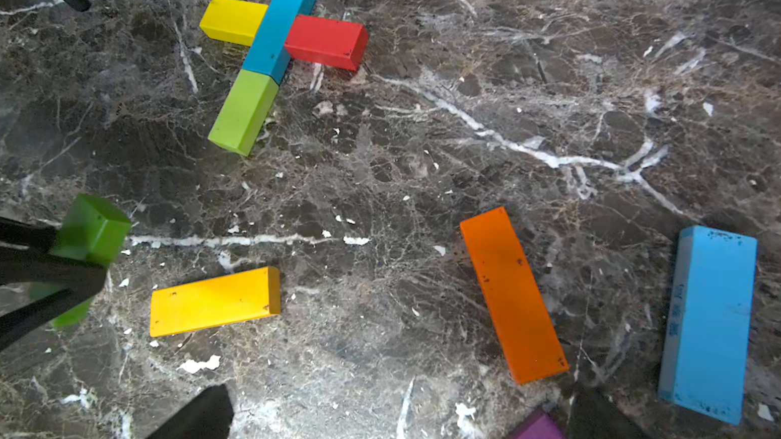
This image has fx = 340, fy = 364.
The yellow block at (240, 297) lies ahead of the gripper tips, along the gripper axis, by 113 millimeters.
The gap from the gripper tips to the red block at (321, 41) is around 247 millimeters.
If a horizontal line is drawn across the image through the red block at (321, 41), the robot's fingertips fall below it.
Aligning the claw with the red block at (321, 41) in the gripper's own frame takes 60 millimeters left and 80 millimeters up.
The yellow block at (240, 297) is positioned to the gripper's left.
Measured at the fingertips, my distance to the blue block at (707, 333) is 171 millimeters.
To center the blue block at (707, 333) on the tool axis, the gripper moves 154 millimeters right and 38 millimeters down.
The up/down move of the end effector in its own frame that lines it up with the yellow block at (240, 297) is 60 millimeters down.
